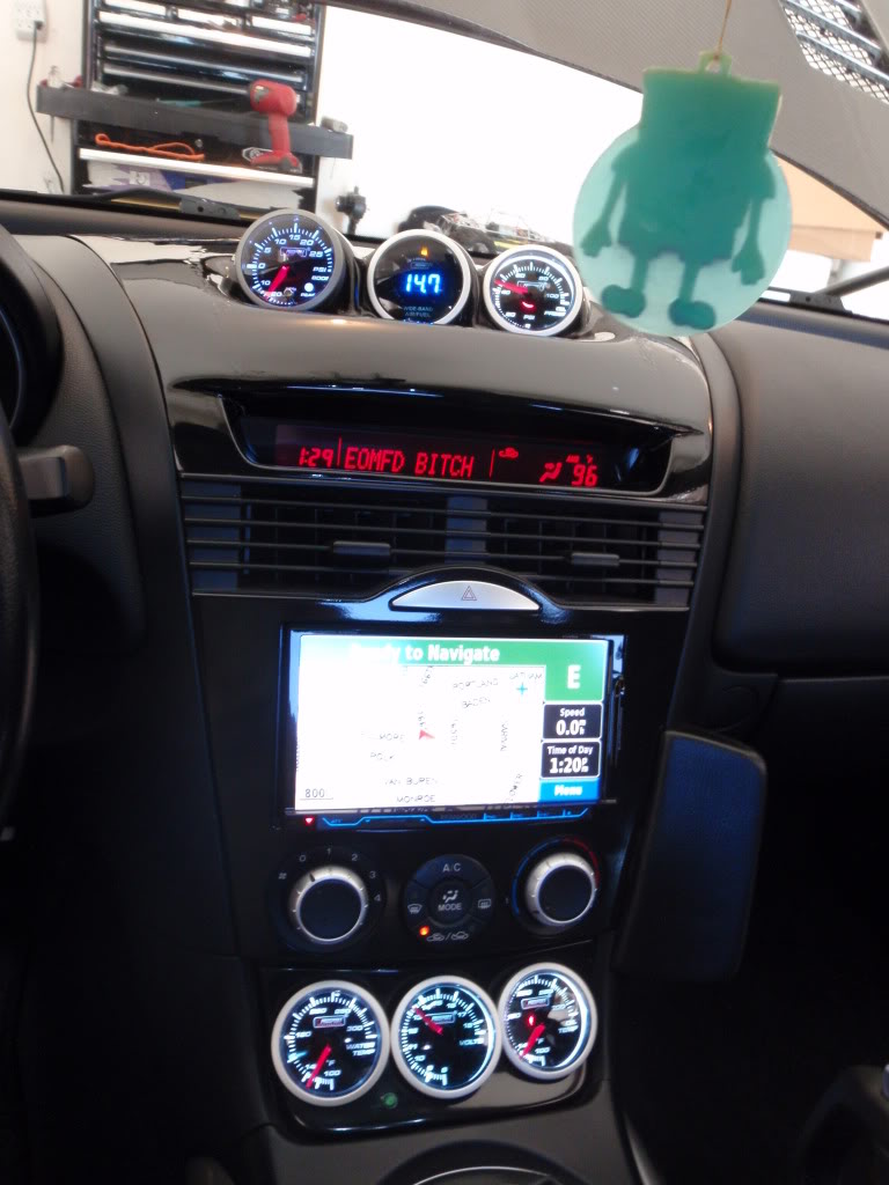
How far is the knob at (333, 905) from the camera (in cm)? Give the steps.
Edges: (328, 865), (328, 946)
Physical span ≈ 3.7 cm
Apparent span = 946 − 865 = 81 px
Focal length ≈ 960 px
Depth = focal length × physical span ÷ apparent span = 960 × 3.7 ÷ 81 = 43.9 cm
